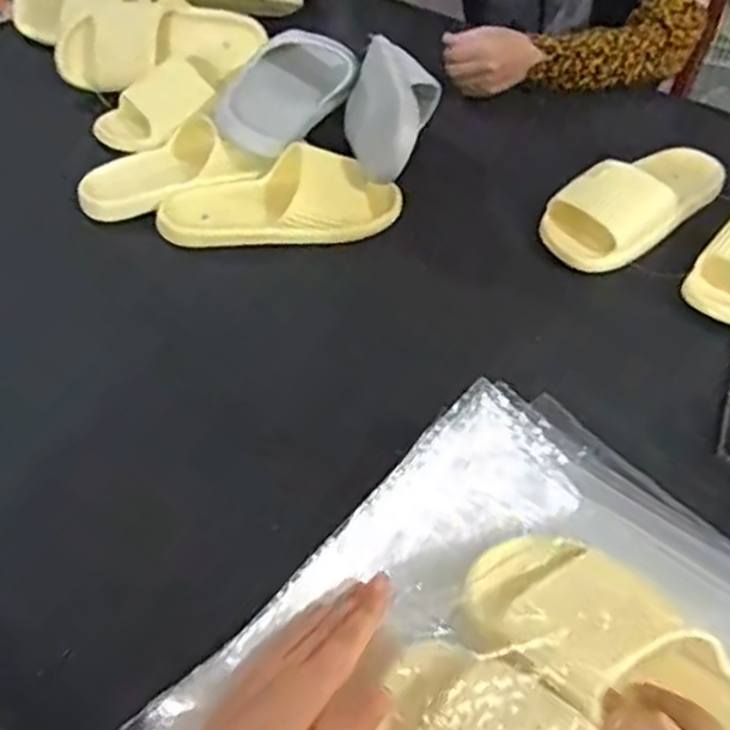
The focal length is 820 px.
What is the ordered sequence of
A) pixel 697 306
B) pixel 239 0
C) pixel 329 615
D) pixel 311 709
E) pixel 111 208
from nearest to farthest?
pixel 311 709 < pixel 329 615 < pixel 697 306 < pixel 111 208 < pixel 239 0

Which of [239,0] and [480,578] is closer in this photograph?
[480,578]

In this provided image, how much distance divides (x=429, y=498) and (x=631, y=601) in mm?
146

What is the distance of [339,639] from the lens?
471 mm

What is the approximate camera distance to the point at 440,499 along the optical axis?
56.1 centimetres

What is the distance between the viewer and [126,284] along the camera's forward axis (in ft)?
2.888

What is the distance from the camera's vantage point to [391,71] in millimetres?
867

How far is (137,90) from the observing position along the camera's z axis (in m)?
0.996

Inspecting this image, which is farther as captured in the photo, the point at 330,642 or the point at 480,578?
the point at 480,578

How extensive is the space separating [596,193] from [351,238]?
253mm

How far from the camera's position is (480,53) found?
0.981 m

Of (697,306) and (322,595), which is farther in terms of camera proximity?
(697,306)

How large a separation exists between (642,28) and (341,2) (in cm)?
51.8

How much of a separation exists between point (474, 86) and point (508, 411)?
0.574 m

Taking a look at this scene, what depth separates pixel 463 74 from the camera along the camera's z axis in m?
0.995

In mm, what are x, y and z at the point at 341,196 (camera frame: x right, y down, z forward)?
(-24, -171, 820)

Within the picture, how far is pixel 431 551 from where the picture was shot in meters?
0.548

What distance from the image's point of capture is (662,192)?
801 mm

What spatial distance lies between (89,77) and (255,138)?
294 millimetres

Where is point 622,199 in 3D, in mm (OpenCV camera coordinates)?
(256, -165, 809)

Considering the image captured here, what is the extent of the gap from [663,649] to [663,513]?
0.131 meters

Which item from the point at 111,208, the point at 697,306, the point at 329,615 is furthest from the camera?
the point at 111,208

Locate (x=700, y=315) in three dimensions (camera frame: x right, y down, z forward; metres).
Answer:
(0.305, -0.046, 0.748)
